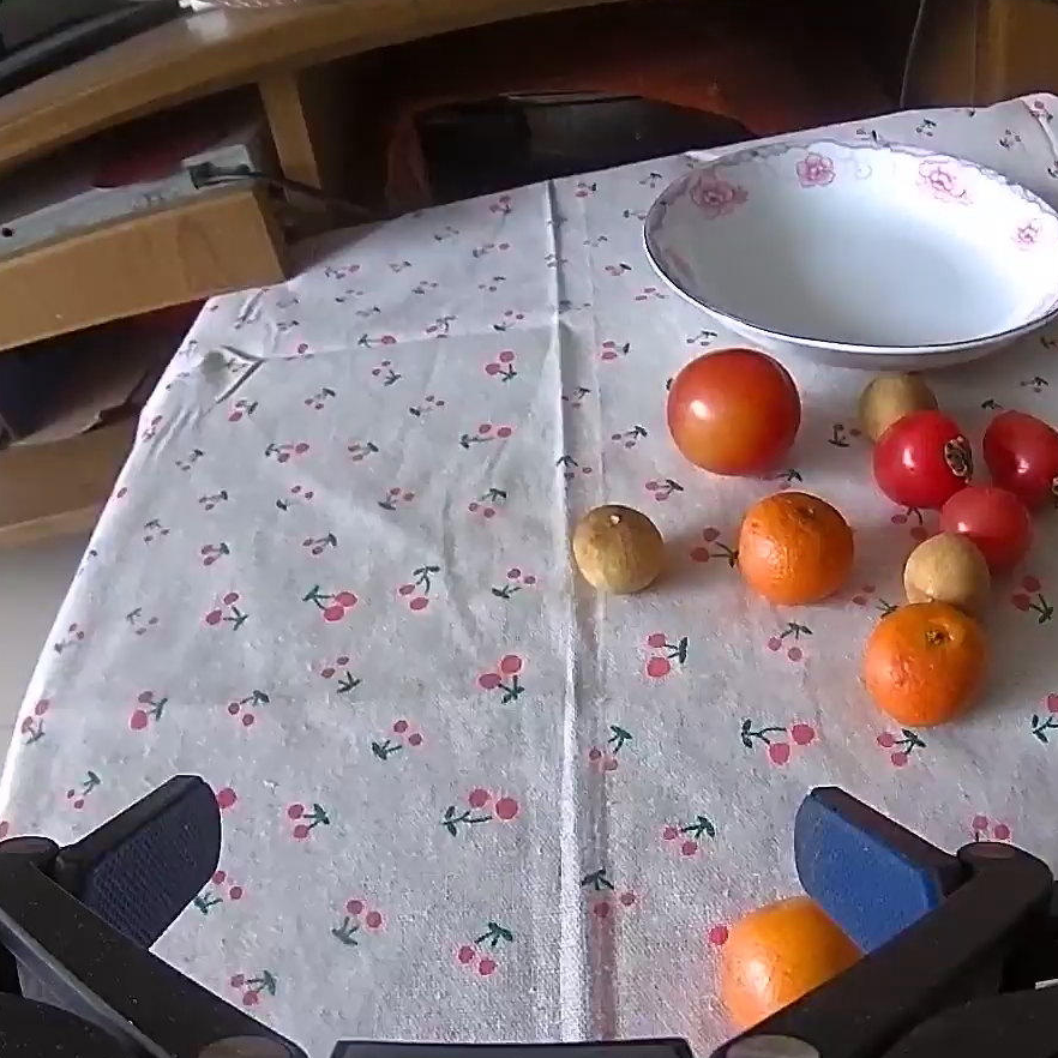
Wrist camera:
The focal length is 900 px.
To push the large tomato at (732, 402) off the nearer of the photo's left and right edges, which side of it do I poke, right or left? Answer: left
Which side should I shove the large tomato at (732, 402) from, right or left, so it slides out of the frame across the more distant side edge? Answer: right
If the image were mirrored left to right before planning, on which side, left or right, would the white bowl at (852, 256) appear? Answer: left
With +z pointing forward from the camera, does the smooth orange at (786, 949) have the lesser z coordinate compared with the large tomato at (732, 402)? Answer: yes
